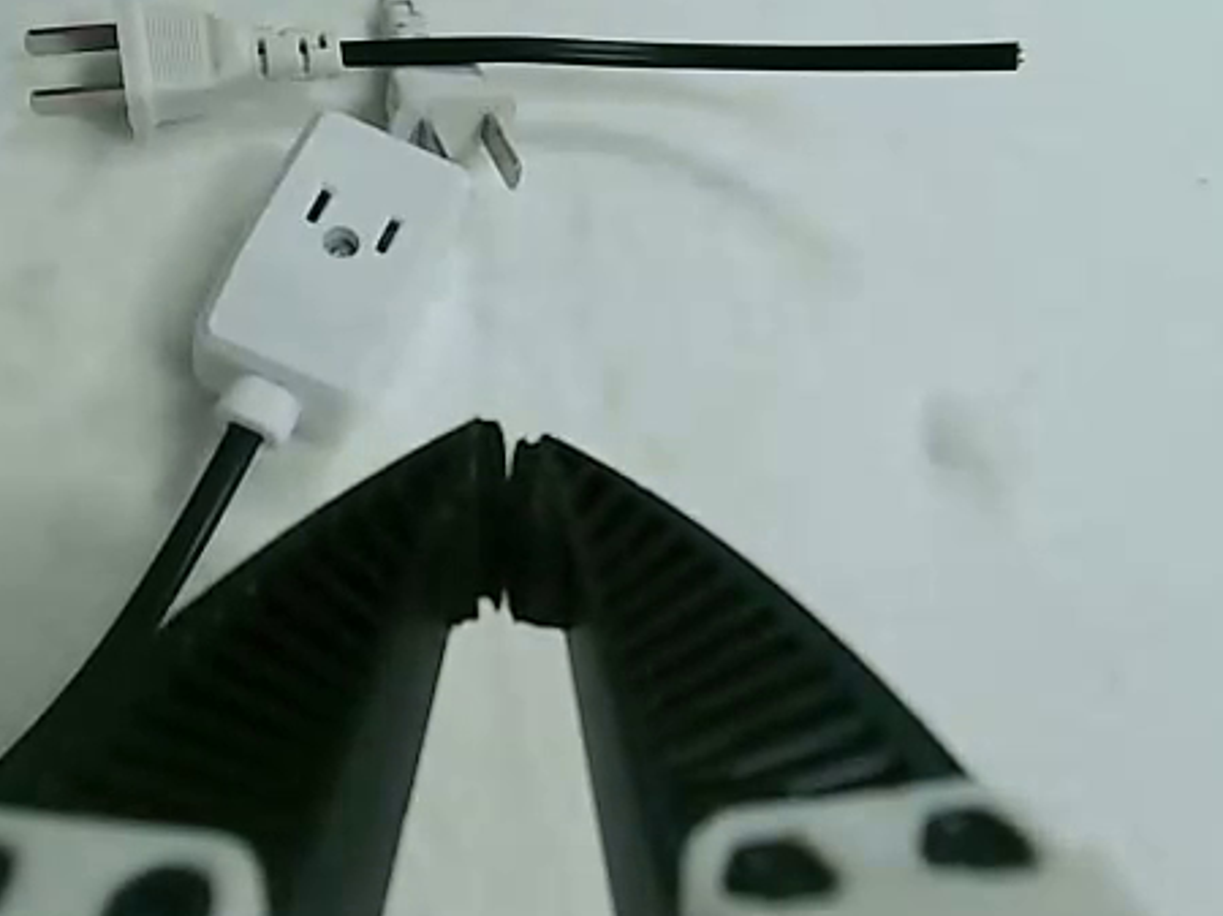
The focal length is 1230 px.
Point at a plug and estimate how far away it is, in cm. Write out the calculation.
Pixel: (322, 300)
Opposite edges: (249, 239), (411, 329)
Apparent size = √((411 − 249)² + (329 − 239)²) = 185 px
Physical size ≈ 2.8 cm
Distance from the camera = focal length × physical size ÷ apparent size = 1230 × 2.8 ÷ 185 = 18.6 cm
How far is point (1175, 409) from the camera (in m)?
0.25
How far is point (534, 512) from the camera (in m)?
0.12
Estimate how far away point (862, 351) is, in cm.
23.2
